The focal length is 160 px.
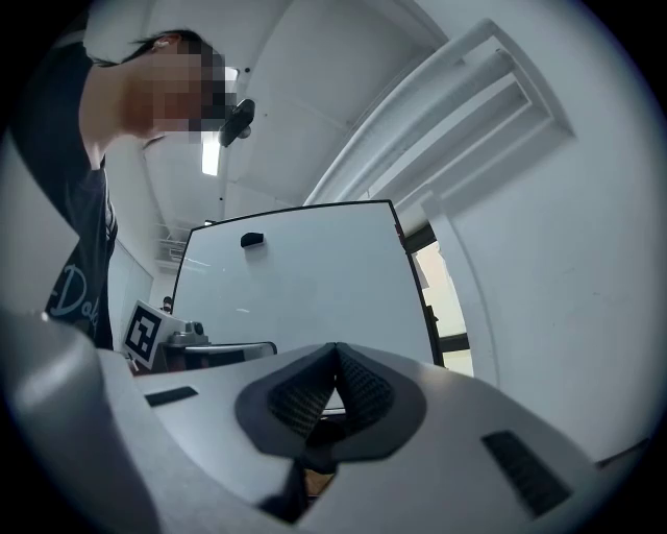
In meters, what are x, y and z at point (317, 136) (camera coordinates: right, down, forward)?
(-0.231, -1.716, 1.717)

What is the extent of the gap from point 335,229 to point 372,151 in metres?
0.63

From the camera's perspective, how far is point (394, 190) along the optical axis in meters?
1.10

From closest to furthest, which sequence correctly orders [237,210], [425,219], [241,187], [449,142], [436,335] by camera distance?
[436,335]
[449,142]
[425,219]
[241,187]
[237,210]

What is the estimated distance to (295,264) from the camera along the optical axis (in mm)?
659

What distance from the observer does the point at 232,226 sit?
0.76 metres

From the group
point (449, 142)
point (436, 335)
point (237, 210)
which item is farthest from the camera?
point (237, 210)

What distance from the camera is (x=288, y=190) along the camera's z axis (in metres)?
2.44

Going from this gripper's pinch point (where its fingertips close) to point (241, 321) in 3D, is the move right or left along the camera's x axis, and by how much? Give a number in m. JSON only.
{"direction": "left", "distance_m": 0.373}

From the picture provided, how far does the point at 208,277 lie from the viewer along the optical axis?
642 mm

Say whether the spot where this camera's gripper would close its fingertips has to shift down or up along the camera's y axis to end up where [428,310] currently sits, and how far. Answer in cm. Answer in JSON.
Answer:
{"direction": "down", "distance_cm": 12.3}

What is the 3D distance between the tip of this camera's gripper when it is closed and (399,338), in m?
0.53

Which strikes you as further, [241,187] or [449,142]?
[241,187]

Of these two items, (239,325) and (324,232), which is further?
(324,232)

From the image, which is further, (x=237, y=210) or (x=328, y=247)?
(x=237, y=210)

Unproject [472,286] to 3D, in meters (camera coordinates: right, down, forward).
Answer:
(0.673, 0.099, 0.619)

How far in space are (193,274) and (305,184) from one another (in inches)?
88.12

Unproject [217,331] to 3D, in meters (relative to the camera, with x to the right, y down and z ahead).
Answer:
(-0.496, 0.275, 0.544)

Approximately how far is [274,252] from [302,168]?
2.03m

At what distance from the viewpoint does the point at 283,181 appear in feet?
7.52

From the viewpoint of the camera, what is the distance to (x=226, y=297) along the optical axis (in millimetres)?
603

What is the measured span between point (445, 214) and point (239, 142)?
251.6 cm

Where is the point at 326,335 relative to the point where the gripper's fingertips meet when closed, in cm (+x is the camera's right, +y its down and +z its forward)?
(-2.3, 19.8, 43.5)

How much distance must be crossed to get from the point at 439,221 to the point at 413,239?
0.44m

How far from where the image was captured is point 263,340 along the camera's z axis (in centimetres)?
53.5

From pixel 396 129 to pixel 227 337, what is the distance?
4.472ft

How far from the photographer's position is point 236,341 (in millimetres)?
530
